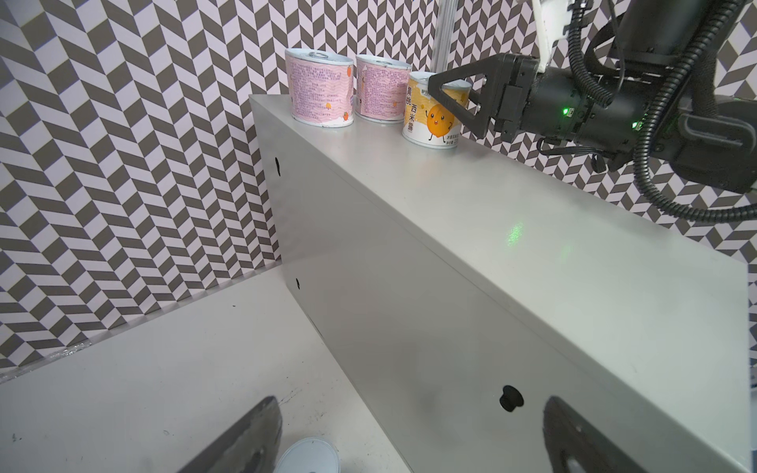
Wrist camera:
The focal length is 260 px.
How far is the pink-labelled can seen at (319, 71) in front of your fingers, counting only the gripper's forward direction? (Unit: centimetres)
27.6
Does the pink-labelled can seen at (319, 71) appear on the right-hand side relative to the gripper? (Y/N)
N
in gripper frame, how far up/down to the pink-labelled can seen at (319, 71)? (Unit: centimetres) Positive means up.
12.9
